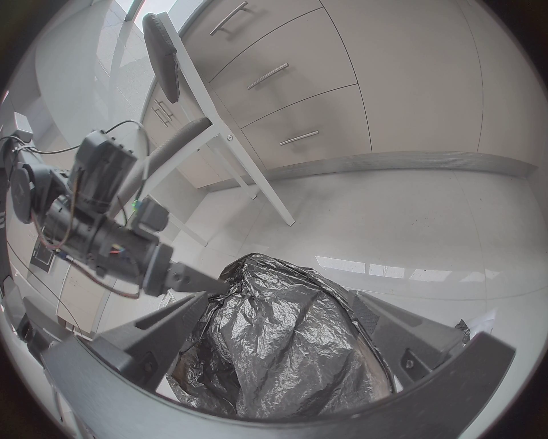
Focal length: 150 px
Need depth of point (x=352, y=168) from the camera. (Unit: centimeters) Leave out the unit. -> 54.8
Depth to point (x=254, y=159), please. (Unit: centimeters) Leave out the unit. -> 66.0
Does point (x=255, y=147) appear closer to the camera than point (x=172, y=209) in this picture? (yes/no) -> yes
